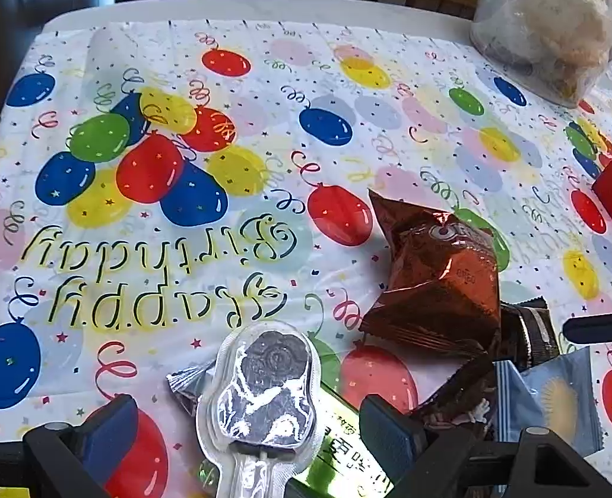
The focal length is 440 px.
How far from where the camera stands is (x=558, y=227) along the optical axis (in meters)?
0.33

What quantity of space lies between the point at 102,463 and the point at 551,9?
22.73 inches

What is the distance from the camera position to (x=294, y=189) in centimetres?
28.2

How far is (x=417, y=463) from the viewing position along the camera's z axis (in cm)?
8.1

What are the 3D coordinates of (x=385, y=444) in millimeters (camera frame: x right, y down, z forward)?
(23, 53, 113)

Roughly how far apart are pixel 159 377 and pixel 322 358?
8.0 cm

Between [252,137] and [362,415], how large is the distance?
0.22 m

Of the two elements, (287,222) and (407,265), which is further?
(287,222)

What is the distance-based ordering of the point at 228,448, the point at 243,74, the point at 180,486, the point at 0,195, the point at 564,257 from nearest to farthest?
the point at 228,448, the point at 180,486, the point at 0,195, the point at 564,257, the point at 243,74

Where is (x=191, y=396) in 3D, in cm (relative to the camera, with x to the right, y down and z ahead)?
(-4.8, 6.2, 17.7)

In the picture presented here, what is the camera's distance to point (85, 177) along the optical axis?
0.829 ft

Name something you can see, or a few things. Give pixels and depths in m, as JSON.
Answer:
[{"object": "tablecloth", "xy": [159, 78], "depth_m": 0.330}]

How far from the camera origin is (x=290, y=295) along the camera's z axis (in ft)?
0.77

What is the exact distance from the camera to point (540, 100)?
0.48 meters

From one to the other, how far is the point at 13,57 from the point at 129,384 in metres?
2.04

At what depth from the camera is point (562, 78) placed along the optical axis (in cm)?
48.3

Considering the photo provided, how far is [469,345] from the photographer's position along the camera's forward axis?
21.2 cm

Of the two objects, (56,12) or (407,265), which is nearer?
(407,265)
